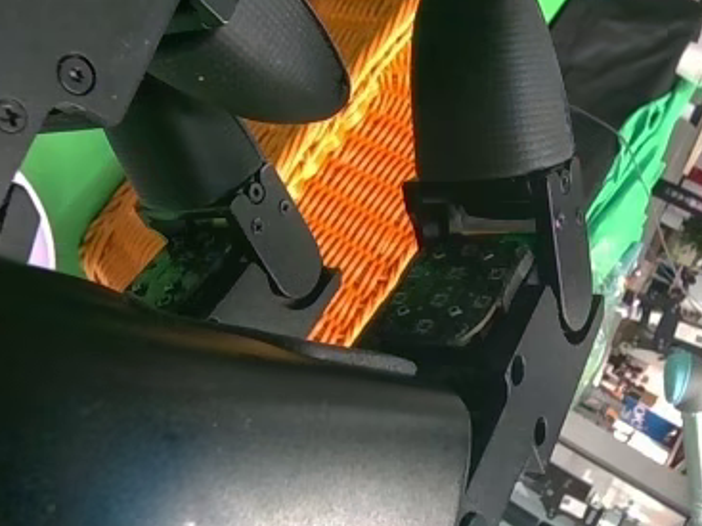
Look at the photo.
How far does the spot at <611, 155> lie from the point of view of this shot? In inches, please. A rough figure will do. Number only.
40
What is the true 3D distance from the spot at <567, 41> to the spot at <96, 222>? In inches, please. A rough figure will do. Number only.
35
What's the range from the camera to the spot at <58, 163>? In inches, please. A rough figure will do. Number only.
14
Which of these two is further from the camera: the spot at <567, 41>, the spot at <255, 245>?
spot at <567, 41>
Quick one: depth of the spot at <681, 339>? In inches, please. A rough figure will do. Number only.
45
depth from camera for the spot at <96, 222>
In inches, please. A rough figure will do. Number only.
15
